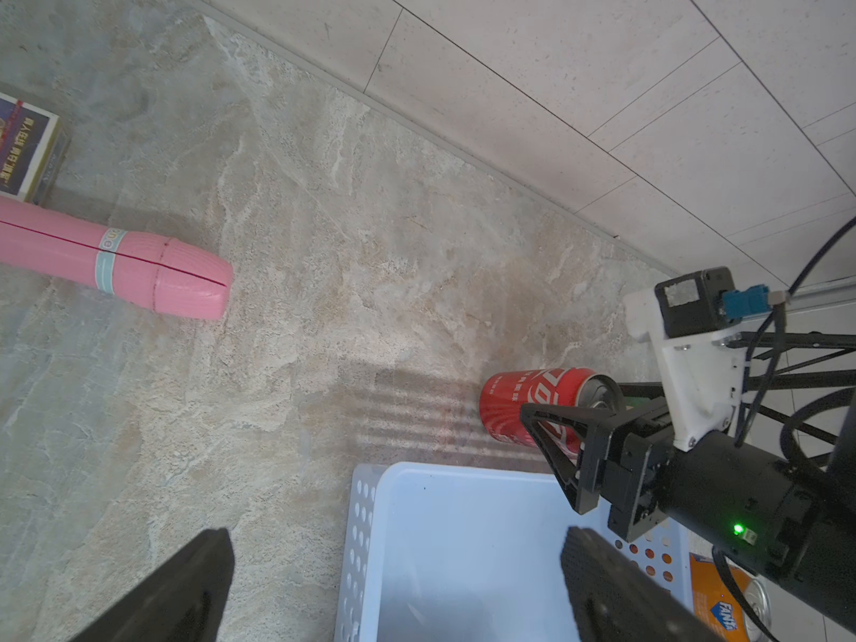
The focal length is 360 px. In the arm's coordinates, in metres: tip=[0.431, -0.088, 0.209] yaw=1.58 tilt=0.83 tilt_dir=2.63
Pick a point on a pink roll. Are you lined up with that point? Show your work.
Pink roll: pixel (141, 266)
Spot straight below the gripper: (272, 469)
Offset right in the image ≈ -0.088 m
Offset up in the image ≈ 0.112 m
Image right, in the arm's axes = (cos(yaw), sin(yaw)) = (cos(1.58), sin(1.58)) = (-0.009, 1.000)
Image up, in the arm's axes = (-sin(yaw), cos(yaw)) = (-1.000, -0.009)
Move = offset right * image right + offset up * image up = -0.088 * (-0.009, 1.000) + 0.112 * (-1.000, -0.009) = (-0.111, -0.089) m
Target = tip + move = (0.431, -0.088) + (-0.111, -0.089) = (0.320, -0.177) m
Distance to move = sqrt((-0.111)^2 + (-0.089)^2) = 0.142 m
Lined up (within 0.02 m)? 0.142 >= 0.02, so no
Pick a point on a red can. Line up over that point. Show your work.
Red can: pixel (558, 386)
Spot straight below the gripper: (272, 469)
Offset right in the image ≈ 0.186 m
Offset up in the image ≈ 0.054 m
Image right, in the arm's axes = (cos(yaw), sin(yaw)) = (cos(1.58), sin(1.58)) = (-0.009, 1.000)
Image up, in the arm's axes = (-sin(yaw), cos(yaw)) = (-1.000, -0.009)
Move = offset right * image right + offset up * image up = 0.186 * (-0.009, 1.000) + 0.054 * (-1.000, -0.009) = (-0.056, 0.186) m
Target = tip + move = (0.431, -0.088) + (-0.056, 0.186) = (0.375, 0.098) m
Distance to move = sqrt((-0.056)^2 + 0.186^2) = 0.194 m
Lined up before moving (within 0.02 m)? 0.194 >= 0.02, so no
